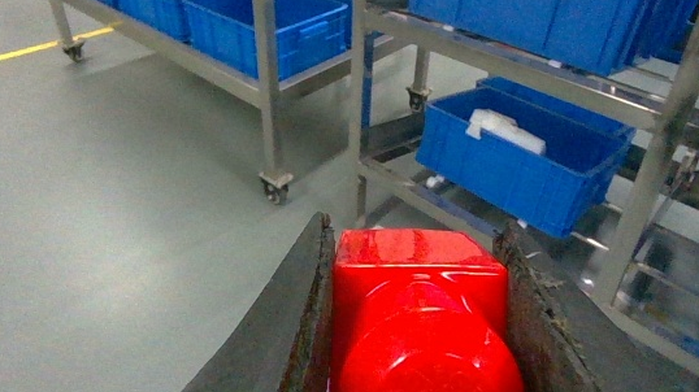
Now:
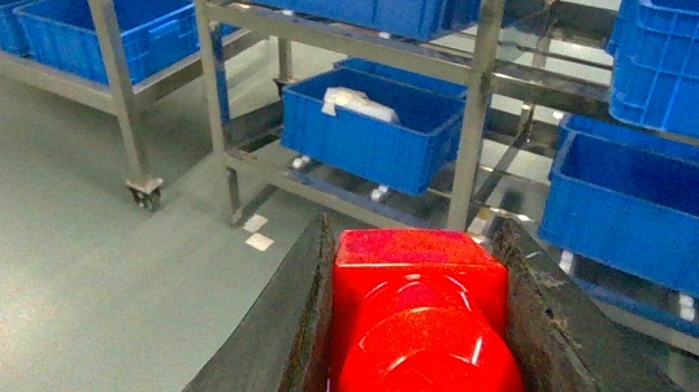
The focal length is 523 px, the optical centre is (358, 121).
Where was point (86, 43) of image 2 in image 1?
[242, 36]
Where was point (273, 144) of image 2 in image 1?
[406, 158]
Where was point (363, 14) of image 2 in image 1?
[533, 39]
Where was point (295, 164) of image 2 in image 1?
[429, 182]
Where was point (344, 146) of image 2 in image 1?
[485, 172]
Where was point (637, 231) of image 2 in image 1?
out of view
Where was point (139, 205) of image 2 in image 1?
[268, 197]
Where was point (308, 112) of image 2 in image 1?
[450, 131]
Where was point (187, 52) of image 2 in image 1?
[331, 54]
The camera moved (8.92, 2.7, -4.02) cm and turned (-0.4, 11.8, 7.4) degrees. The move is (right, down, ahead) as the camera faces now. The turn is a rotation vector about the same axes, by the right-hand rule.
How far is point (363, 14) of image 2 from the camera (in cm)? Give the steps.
Same point in image 1: (533, 39)
Lens distortion: small
Corrected for the turn = (533, 39) rotated by (0.4, -11.8, -7.4) degrees = (408, 25)
Disparity in x = 408 - 363 = 45 px
Pixels from centre = 408 - 358 = 50 px
Depth = (focal length * move right - pixels from centre * move ahead) / disparity = (523 * 8.92 - 50 * (-4.02)) / 45 = (4665.16 - (-201)) / 45 = 4866.16 / 45 = 108.1 cm
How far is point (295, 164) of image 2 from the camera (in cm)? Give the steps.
Same point in image 1: (429, 182)
Lens distortion: small
Corrected for the turn = (429, 182) rotated by (0.4, -11.8, -7.4) degrees = (328, 175)
Disparity in x = 328 - 295 = 33 px
Pixels from centre = 328 - 358 = -30 px
Depth = (focal length * move right - pixels from centre * move ahead) / disparity = (523 * 8.92 - (-30) * (-4.02)) / 33 = (4665.16 - 120.6) / 33 = 4544.56 / 33 = 137.7 cm
